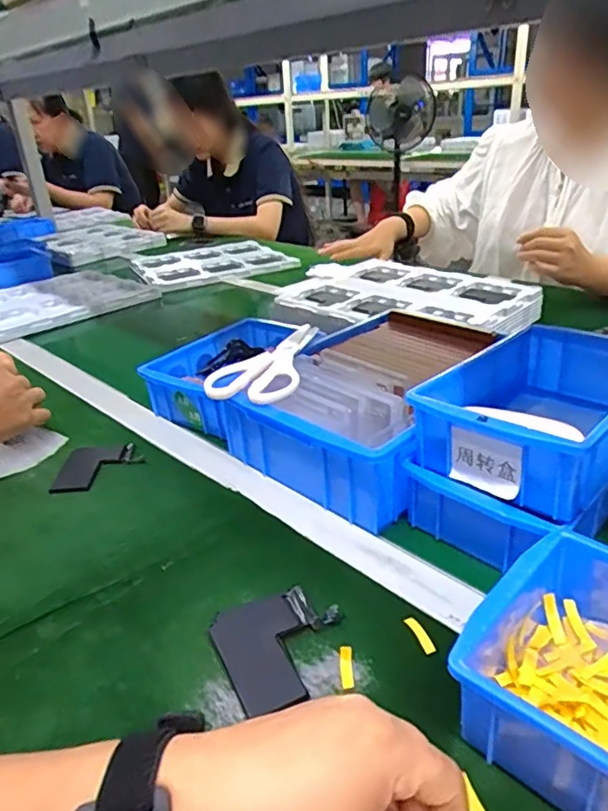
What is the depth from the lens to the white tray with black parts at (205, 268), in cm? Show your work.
Opposite edges: (142, 281), (299, 258)
True size parallel to the image plane ~ 37.8 cm
Apparent size = sqrt((299 - 142)**2 + (281 - 258)**2) = 159 px
Focal length ~ 570 px
Depth = focal length * true size / apparent size = 570 * 37.8 / 159 = 135.5 cm
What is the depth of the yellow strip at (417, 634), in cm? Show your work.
Opposite edges: (408, 617), (433, 654)
True size parallel to the image plane ~ 2.9 cm
Apparent size = sqrt((433 - 408)**2 + (654 - 617)**2) = 45 px
Depth = focal length * true size / apparent size = 570 * 2.9 / 45 = 36.7 cm
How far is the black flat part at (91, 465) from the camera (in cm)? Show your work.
Opposite edges: (48, 489), (135, 445)
True size parallel to the image plane ~ 9.8 cm
Apparent size = sqrt((135 - 48)**2 + (489 - 445)**2) = 97 px
Depth = focal length * true size / apparent size = 570 * 9.8 / 97 = 57.6 cm
